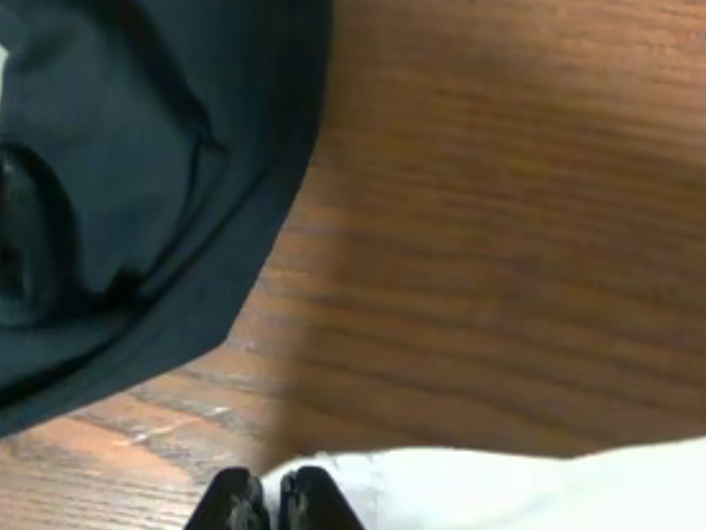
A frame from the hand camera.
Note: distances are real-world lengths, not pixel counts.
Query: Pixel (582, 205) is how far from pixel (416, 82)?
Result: 6.7 centimetres.
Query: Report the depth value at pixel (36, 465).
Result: 26.4 centimetres.
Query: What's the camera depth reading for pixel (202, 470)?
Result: 26.7 centimetres.
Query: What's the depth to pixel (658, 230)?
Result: 27.6 centimetres.
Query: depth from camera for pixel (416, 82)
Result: 27.3 centimetres.
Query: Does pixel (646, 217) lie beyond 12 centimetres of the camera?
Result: Yes.
